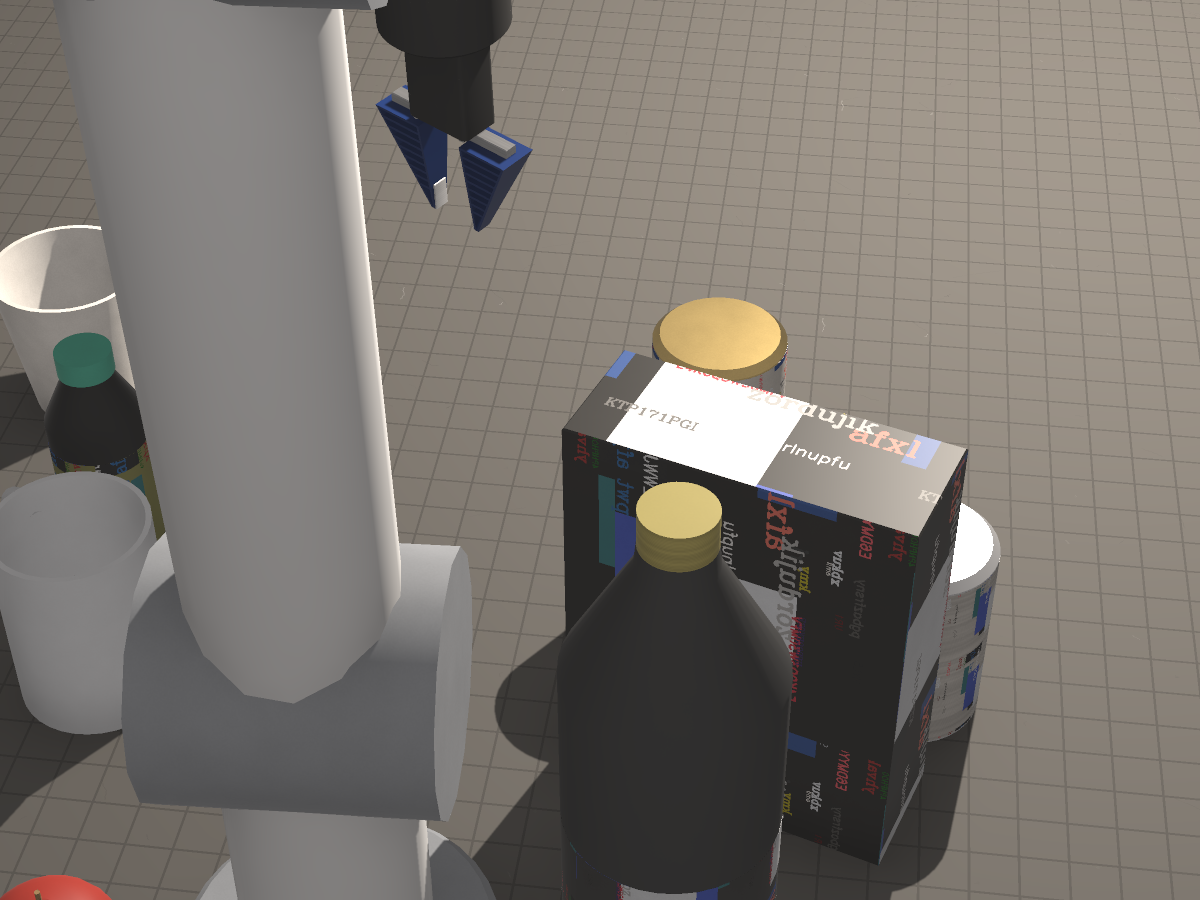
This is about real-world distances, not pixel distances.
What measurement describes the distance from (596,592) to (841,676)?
12.1cm

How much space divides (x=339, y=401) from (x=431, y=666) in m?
0.13

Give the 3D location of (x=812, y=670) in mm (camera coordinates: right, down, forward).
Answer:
(95, 99, 953)

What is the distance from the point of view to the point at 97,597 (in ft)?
3.36

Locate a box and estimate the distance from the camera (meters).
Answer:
[804,553], 0.912 meters

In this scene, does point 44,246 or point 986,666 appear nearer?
point 986,666

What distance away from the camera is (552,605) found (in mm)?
1151

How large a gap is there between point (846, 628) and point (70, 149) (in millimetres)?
812

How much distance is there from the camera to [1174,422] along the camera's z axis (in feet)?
4.17

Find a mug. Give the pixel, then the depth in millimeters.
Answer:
(77, 611), 1026 millimeters

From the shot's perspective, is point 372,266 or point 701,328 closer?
point 701,328

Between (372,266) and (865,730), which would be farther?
(372,266)

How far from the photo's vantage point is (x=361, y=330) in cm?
70.0

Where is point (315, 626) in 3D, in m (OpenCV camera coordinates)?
(-0.102, 0.063, 0.762)

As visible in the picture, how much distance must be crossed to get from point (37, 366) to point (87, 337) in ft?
0.49

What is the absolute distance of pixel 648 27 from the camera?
1.64 meters

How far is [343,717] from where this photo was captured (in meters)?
0.79

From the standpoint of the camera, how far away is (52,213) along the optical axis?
4.749 ft

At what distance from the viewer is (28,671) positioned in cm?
106.3
